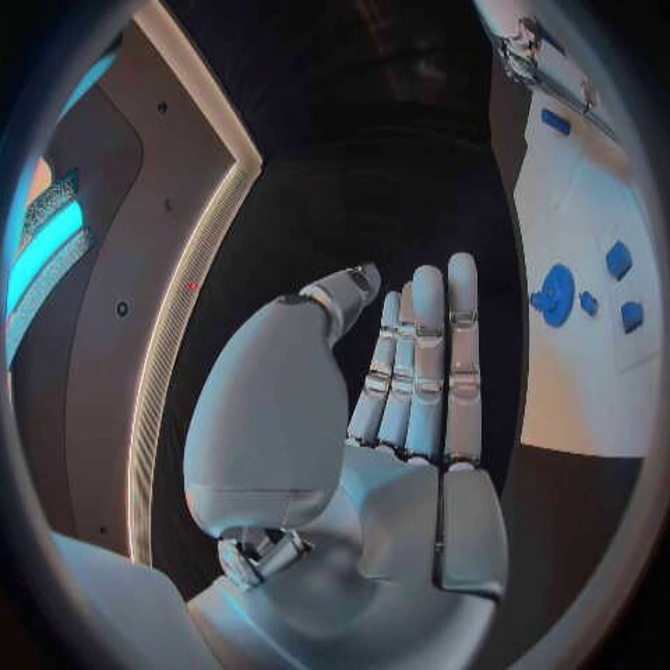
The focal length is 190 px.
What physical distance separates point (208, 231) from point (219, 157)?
0.433 m

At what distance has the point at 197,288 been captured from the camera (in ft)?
3.560

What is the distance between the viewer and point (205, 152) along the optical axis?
871 millimetres

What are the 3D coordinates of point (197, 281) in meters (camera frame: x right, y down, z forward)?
(-0.954, -0.303, 1.075)

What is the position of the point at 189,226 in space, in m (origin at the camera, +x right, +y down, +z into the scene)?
(-1.012, -0.600, 0.986)

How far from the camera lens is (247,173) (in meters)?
1.070

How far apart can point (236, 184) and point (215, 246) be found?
1.222ft

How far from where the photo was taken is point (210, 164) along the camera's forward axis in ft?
3.022

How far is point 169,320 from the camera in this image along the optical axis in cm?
101.4

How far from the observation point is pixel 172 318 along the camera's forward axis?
1025 mm

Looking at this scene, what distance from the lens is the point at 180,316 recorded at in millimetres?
1055

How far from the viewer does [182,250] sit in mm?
1002

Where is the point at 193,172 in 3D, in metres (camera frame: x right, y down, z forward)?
(-0.965, -0.880, 0.875)

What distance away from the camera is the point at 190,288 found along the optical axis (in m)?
1.058
